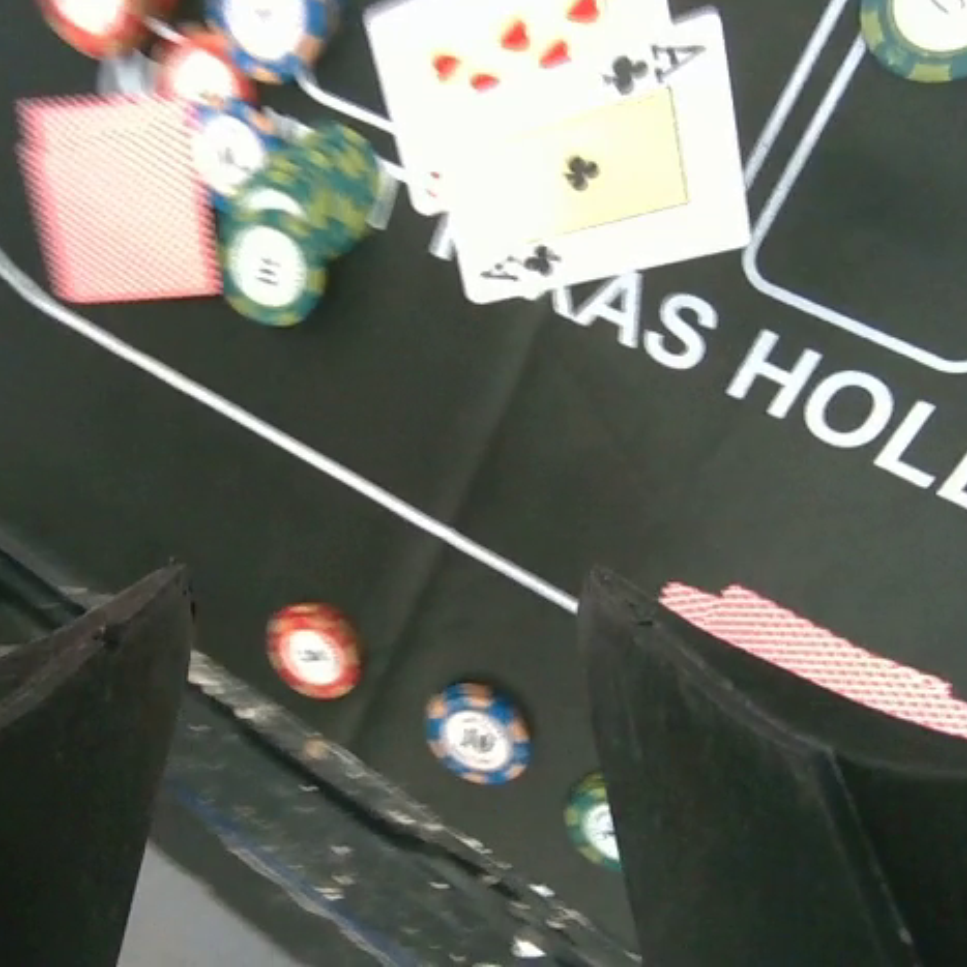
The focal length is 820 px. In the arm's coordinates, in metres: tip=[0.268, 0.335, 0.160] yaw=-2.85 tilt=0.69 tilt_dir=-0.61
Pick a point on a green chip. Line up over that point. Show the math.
Green chip: pixel (272, 247)
Going straight down, the gripper lands at: (581, 408)
Error right in the picture ≈ -0.103 m
Error up in the picture ≈ 0.049 m
Picture right, in the arm's axes = (cos(yaw), sin(yaw)) = (cos(-2.85), sin(-2.85)) = (-0.958, -0.287)
Picture up, in the arm's axes = (-sin(yaw), cos(yaw)) = (0.287, -0.958)
Move = error right * picture right + error up * picture up = -0.103 * (-0.958, -0.287) + 0.049 * (0.287, -0.958) = (0.113, -0.017) m
Target = tip + move = (0.268, 0.335) + (0.113, -0.017) = (0.381, 0.318) m
Distance to move = sqrt(0.113^2 + (-0.017)^2) = 0.114 m
Lined up before moving (within 0.02 m)? 0.114 >= 0.02, so no
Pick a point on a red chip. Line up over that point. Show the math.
Red chip: pixel (309, 636)
Going straight down, the gripper lands at: (581, 408)
Error right in the picture ≈ -0.105 m
Error up in the picture ≈ -0.112 m
Picture right, in the arm's axes = (cos(yaw), sin(yaw)) = (cos(-2.85), sin(-2.85)) = (-0.958, -0.287)
Picture up, in the arm's axes = (-sin(yaw), cos(yaw)) = (0.287, -0.958)
Move = error right * picture right + error up * picture up = -0.105 * (-0.958, -0.287) + (-0.112) * (0.287, -0.958) = (0.068, 0.137) m
Target = tip + move = (0.268, 0.335) + (0.068, 0.137) = (0.336, 0.472) m
Distance to move = sqrt(0.068^2 + 0.137^2) = 0.153 m
Lined up before moving (within 0.02 m)? 0.153 >= 0.02, so no
